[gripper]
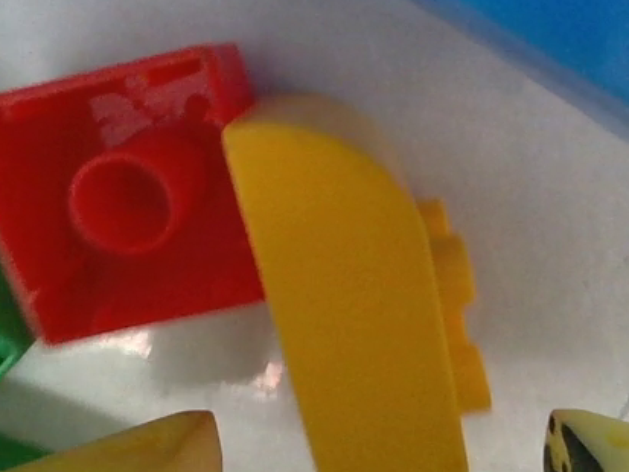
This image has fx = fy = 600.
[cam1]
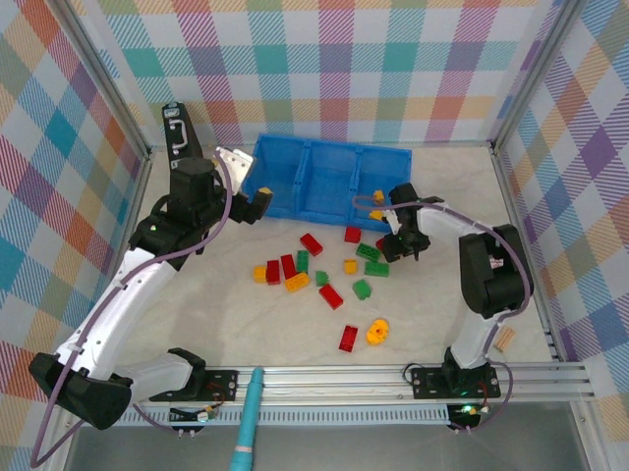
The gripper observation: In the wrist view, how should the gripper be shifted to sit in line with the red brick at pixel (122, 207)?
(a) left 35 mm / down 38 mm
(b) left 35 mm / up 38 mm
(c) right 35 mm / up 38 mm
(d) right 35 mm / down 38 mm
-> b
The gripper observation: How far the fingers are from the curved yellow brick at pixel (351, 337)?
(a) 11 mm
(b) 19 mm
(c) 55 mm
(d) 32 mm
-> d
